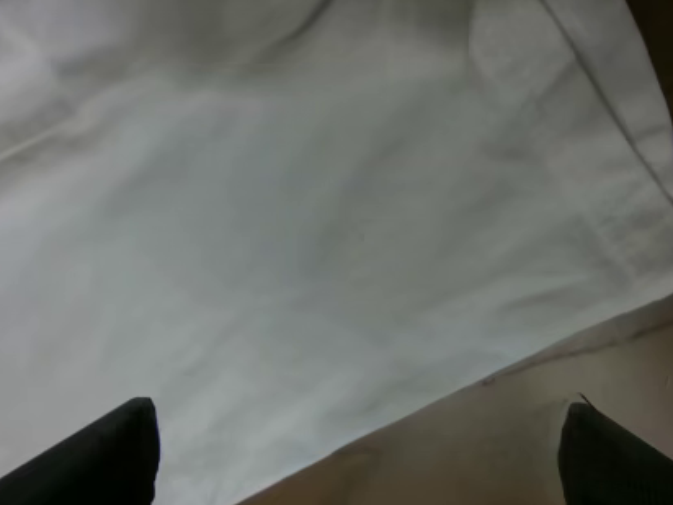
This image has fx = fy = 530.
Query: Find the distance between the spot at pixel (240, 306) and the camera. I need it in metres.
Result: 0.187 metres.
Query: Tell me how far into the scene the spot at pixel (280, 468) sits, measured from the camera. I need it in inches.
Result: 8.8 inches.
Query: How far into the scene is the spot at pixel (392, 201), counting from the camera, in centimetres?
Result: 15.8 centimetres.
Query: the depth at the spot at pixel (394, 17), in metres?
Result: 0.134 metres.
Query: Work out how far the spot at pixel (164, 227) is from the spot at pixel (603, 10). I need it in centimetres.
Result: 14.2 centimetres.
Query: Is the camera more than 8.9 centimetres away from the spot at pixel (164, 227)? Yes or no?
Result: Yes.
